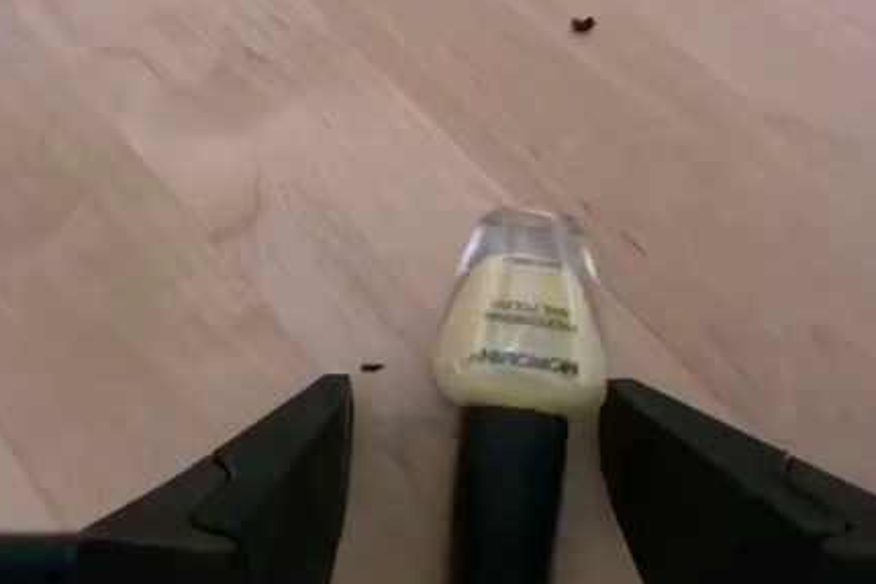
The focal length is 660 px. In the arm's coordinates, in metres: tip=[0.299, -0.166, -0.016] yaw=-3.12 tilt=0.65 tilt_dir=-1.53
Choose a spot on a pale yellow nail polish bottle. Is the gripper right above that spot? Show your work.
Pale yellow nail polish bottle: pixel (517, 335)
Going straight down, the gripper lands at: (472, 400)
Gap right in the picture ≈ 0.005 m
Gap up in the picture ≈ 0.007 m
Picture right, in the arm's axes = (cos(yaw), sin(yaw)) = (cos(-3.12), sin(-3.12)) = (-1.000, -0.022)
Picture up, in the arm's axes = (-sin(yaw), cos(yaw)) = (0.022, -1.000)
Move = gap right * picture right + gap up * picture up = 0.005 * (-1.000, -0.022) + 0.007 * (0.022, -1.000) = (-0.005, -0.007) m
New position = tip + move = (0.299, -0.166) + (-0.005, -0.007) = (0.294, -0.173) m
Length of the move = sqrt((-0.005)^2 + (-0.007)^2) = 0.009 m
Lined up (within 0.02 m)? 0.009 < 0.02, so yes
